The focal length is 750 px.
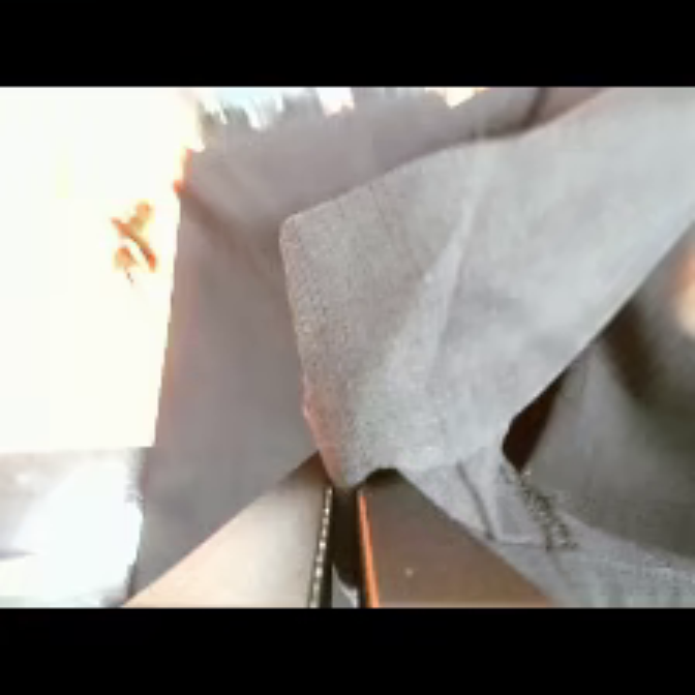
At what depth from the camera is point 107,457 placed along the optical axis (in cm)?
25.6

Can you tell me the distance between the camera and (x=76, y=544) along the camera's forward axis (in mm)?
262

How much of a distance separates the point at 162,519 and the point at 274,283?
0.096m

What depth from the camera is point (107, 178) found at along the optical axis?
0.227m

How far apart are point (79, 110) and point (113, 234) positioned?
38 mm

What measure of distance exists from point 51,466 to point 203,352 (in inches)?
2.49

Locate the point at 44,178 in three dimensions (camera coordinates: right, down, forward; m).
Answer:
(-0.082, -0.053, 0.220)

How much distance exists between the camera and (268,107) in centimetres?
23.8

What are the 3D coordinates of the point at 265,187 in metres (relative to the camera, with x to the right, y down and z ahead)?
(-0.019, -0.057, 0.246)

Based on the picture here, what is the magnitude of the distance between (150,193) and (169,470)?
97 mm

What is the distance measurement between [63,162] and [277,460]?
0.129 m

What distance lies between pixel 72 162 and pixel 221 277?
5.9 centimetres

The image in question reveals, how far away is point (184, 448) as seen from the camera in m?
0.266

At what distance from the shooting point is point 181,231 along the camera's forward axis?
24.0 centimetres

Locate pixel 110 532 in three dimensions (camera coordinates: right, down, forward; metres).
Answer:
(-0.076, 0.062, 0.266)

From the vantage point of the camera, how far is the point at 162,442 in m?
0.262

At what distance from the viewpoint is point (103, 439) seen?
25.3 cm

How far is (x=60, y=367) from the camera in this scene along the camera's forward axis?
9.42 inches
